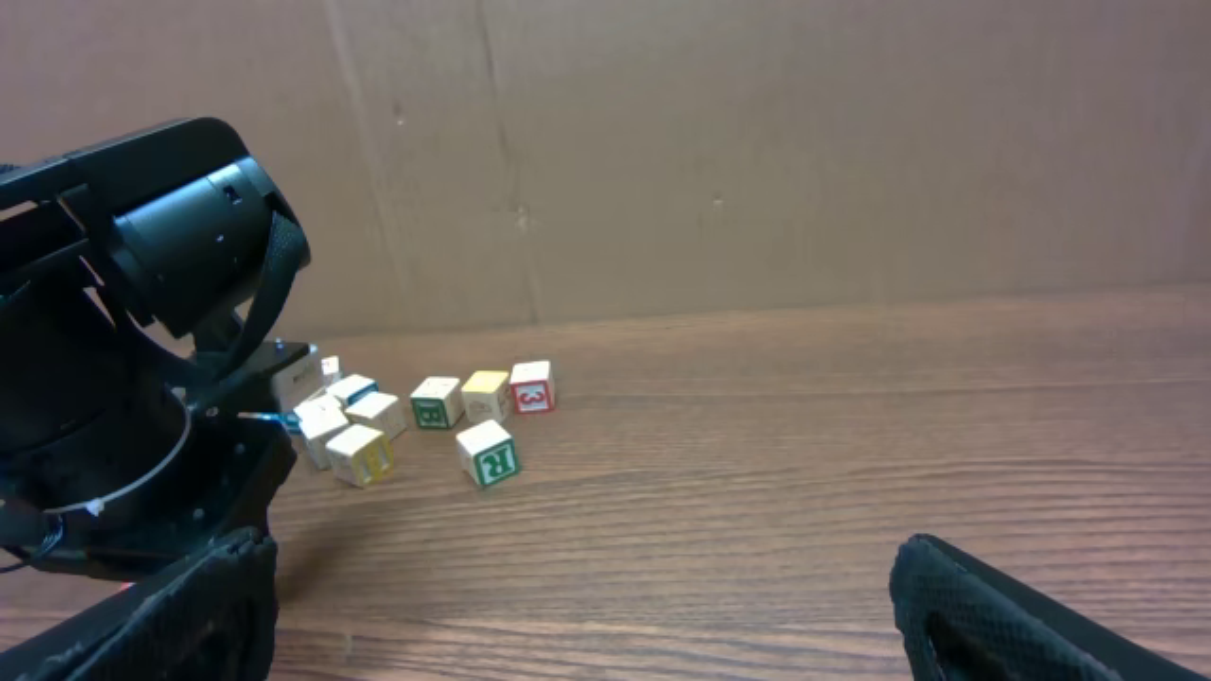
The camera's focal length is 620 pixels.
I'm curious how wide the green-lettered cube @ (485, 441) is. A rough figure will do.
Roughly 4 centimetres
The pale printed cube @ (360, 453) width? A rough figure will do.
Roughly 4 centimetres
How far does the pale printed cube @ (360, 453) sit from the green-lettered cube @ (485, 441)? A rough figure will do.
Roughly 9 centimetres
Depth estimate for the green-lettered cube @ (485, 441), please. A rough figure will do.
Roughly 41 centimetres
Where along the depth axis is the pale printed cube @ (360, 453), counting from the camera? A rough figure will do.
Roughly 42 centimetres
